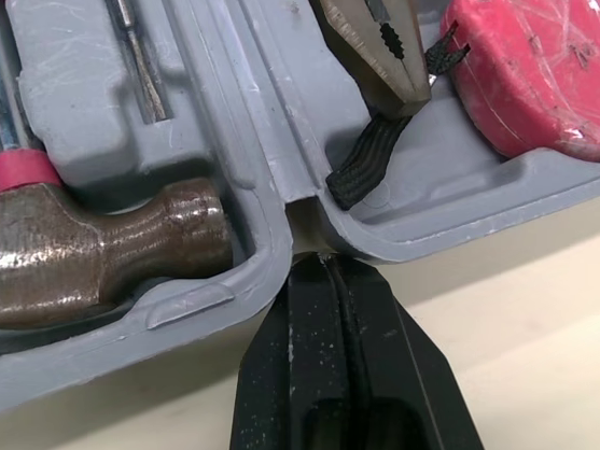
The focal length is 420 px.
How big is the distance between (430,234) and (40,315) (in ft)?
0.26

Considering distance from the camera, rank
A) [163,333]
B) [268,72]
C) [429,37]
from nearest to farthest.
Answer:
[163,333], [268,72], [429,37]

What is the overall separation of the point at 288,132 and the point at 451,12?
5.8 centimetres

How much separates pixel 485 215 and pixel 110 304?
81 millimetres

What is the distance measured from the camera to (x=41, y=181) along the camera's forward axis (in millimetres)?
84

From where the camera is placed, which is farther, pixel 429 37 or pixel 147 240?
pixel 429 37

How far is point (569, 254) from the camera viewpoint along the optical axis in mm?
114

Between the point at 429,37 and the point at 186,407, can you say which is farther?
the point at 429,37

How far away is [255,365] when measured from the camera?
0.07m

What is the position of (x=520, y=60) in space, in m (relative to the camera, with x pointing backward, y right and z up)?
(-0.102, 0.053, 0.039)

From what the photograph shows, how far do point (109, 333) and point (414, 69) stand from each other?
0.09 metres

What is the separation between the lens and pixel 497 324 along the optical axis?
0.348ft

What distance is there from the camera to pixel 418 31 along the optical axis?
10.7 cm

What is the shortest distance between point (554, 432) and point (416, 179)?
6.9cm

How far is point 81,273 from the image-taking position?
0.255ft

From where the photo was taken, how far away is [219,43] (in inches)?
3.68

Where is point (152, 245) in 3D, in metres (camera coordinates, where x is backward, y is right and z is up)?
(-0.082, -0.029, -0.004)

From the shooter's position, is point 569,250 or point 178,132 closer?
point 178,132

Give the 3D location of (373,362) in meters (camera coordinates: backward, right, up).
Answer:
(-0.061, 0.011, -0.020)

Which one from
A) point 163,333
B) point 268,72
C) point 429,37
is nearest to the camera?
point 163,333

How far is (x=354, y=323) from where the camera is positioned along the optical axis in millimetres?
71

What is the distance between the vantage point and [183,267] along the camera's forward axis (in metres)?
0.08

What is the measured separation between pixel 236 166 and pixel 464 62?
6.7 cm
